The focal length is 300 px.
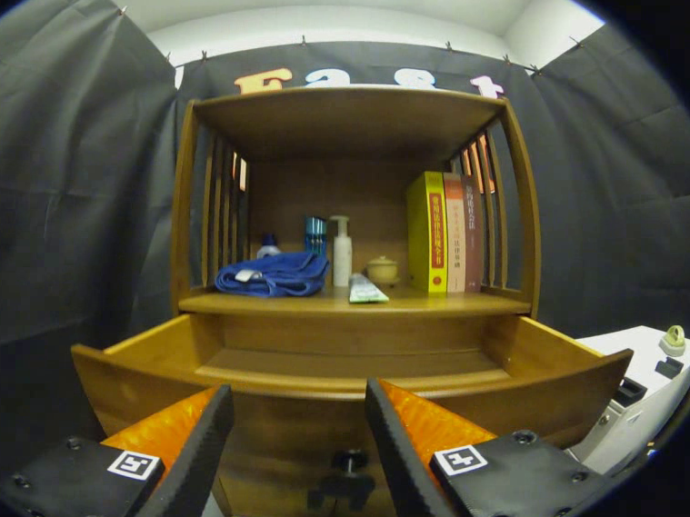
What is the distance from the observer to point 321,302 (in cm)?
46.5

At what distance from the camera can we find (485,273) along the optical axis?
0.58 m

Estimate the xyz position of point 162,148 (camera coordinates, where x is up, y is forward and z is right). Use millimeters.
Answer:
(558, 1015, -752)

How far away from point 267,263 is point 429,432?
477 millimetres

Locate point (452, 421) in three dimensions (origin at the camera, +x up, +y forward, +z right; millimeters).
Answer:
(-76, 101, 48)

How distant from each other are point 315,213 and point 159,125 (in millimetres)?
918

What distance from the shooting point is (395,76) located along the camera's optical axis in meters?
1.21

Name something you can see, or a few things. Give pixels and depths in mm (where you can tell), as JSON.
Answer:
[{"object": "flat tube", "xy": [366, 290]}, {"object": "wooden cabinet", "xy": [351, 233], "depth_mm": 766}, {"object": "blue cloth", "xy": [274, 275], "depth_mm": 500}, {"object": "dark knob", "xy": [349, 462]}]

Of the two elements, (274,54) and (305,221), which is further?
(274,54)

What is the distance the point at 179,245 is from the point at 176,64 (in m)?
1.70

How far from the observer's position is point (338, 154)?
732 millimetres

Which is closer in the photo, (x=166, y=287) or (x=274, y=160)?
(x=274, y=160)

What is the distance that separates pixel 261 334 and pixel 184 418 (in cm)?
40.1

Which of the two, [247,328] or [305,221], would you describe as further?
[305,221]

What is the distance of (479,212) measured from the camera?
1.906ft

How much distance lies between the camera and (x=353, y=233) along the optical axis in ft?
2.52

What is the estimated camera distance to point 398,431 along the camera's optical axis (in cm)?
9.7

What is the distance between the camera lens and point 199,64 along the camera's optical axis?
46.97 inches
